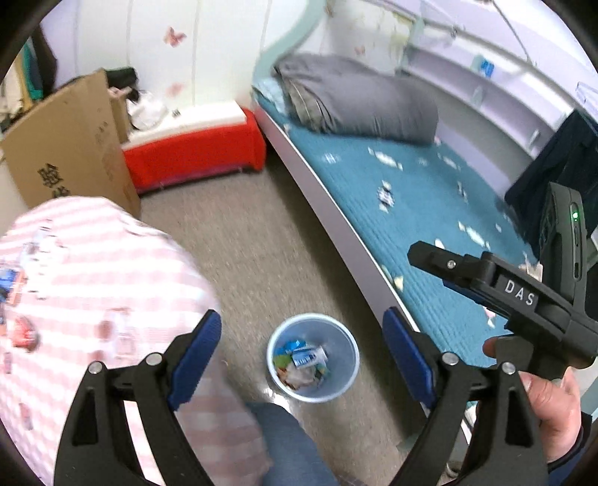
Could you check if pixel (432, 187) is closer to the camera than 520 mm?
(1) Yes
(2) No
2
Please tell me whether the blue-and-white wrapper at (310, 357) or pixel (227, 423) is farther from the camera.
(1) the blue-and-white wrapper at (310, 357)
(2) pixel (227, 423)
1
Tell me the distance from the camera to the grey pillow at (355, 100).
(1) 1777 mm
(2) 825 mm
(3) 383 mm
2
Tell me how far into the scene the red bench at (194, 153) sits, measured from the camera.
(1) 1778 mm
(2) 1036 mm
2
